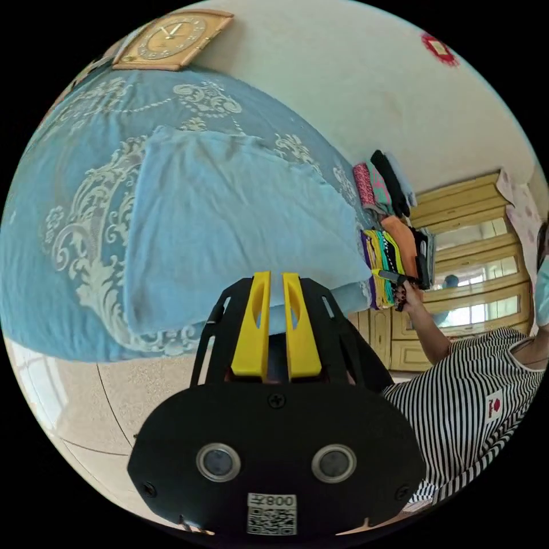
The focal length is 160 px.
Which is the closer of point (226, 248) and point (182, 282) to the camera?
point (182, 282)

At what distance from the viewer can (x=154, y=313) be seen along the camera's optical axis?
188 mm

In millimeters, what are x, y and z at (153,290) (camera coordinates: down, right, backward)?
(19, -177, -192)

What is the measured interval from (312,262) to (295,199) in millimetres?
193

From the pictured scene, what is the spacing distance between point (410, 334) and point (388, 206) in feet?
4.852

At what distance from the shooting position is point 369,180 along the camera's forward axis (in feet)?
2.822

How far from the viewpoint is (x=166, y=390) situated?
0.576 m

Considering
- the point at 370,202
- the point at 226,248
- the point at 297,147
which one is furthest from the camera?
the point at 370,202

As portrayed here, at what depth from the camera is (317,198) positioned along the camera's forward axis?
1.672ft

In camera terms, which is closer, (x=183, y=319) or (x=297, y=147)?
(x=183, y=319)

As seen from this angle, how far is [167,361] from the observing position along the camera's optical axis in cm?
62.1

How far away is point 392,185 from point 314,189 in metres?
0.715

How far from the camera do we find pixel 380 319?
1746 millimetres

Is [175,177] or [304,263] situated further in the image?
[304,263]

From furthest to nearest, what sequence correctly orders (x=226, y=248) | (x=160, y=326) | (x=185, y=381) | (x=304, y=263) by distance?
1. (x=185, y=381)
2. (x=304, y=263)
3. (x=226, y=248)
4. (x=160, y=326)

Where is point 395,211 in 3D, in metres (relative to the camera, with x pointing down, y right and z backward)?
(-0.462, 0.839, -0.877)

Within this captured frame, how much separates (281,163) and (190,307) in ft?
1.484

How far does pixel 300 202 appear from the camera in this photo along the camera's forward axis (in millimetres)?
449

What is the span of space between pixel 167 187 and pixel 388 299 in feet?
3.038

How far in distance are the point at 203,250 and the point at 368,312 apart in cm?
216.6

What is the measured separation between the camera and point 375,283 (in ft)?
2.340

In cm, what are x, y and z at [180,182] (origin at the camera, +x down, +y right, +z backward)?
(-17.4, -17.4, -23.1)

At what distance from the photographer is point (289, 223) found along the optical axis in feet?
1.315
